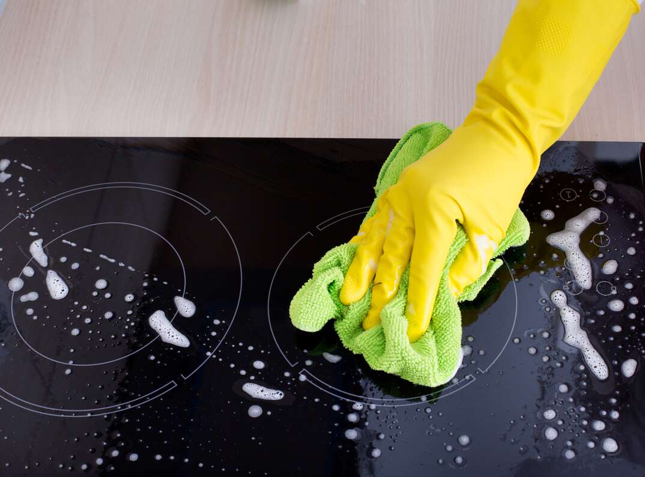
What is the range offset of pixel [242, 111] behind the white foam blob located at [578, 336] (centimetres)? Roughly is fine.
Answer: 15
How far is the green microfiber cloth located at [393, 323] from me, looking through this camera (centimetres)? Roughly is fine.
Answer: 69
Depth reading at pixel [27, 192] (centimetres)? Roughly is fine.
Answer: 85
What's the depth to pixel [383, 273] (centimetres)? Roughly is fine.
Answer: 72
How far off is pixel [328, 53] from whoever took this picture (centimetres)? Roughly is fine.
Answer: 92
